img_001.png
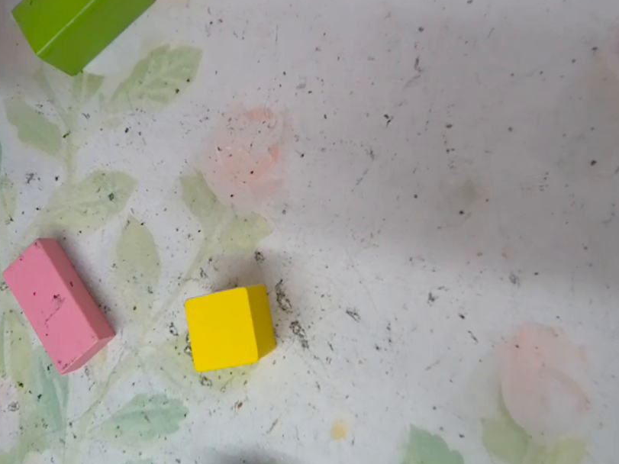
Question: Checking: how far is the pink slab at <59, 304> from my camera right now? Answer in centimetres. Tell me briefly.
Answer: Looks like 25.7 centimetres.

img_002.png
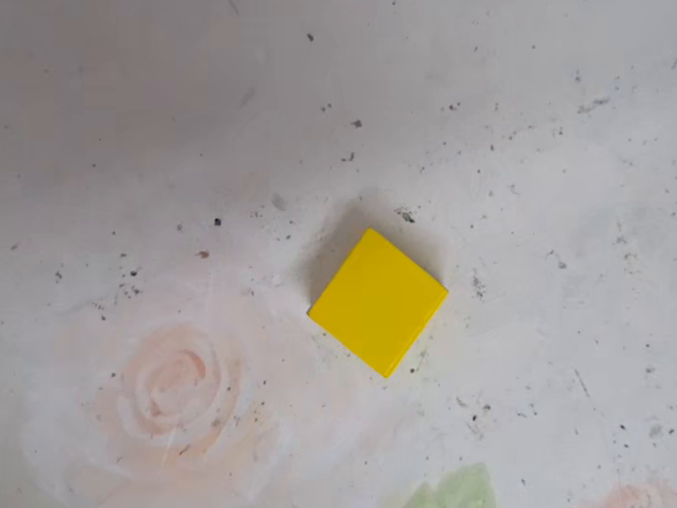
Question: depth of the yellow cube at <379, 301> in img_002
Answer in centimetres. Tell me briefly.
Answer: Roughly 18.8 centimetres from the viewpoint.

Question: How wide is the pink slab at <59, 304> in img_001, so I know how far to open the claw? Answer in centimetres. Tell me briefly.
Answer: Roughly 3.3 centimetres.

